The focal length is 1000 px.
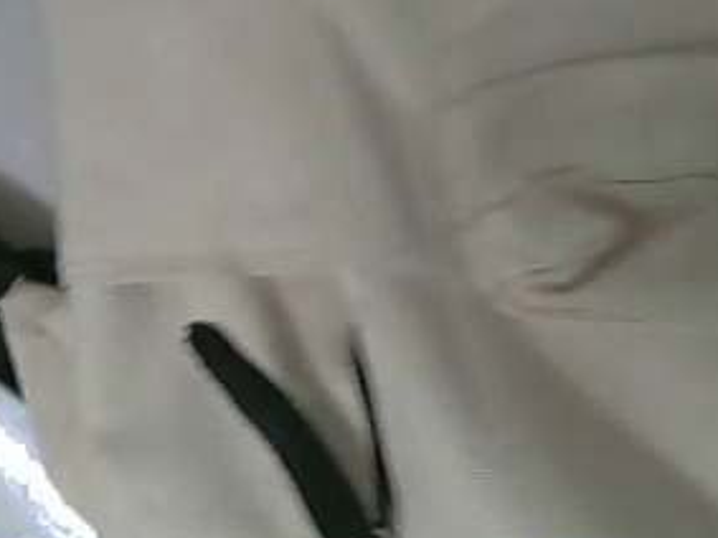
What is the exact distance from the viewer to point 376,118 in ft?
0.566

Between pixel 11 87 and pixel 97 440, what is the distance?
0.082 m

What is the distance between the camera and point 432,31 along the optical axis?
0.170 metres

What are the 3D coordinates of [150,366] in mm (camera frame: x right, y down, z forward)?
(-40, 19, 190)

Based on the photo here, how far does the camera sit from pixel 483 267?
16.6cm

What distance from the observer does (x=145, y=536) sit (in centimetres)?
18.7

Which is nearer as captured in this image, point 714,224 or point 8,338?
point 714,224

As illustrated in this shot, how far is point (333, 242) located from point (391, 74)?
3.1 cm

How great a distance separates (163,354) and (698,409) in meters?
0.094

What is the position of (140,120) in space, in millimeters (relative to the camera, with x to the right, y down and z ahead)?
(-42, -28, 186)

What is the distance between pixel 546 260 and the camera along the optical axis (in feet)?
0.531

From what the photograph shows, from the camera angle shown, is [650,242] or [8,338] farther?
[8,338]

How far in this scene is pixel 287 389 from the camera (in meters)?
0.178

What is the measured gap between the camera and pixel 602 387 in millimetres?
162

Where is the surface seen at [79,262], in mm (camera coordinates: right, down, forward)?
(-55, -1, 191)

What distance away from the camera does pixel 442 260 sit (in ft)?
0.554

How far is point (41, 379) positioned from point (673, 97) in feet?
0.436

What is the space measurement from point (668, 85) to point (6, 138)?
0.460ft

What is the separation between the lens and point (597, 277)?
0.160 meters

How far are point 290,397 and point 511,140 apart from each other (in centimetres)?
5.8
